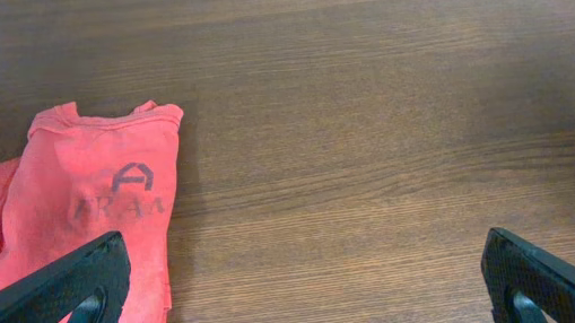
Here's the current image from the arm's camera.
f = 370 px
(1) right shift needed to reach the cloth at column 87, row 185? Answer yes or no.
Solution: No.
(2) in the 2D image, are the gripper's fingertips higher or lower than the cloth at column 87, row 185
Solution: Lower.
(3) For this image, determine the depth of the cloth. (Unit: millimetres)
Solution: 329
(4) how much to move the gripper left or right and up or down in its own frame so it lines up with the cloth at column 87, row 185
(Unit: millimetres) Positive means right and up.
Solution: -199, -126
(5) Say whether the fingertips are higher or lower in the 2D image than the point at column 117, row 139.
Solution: Lower.
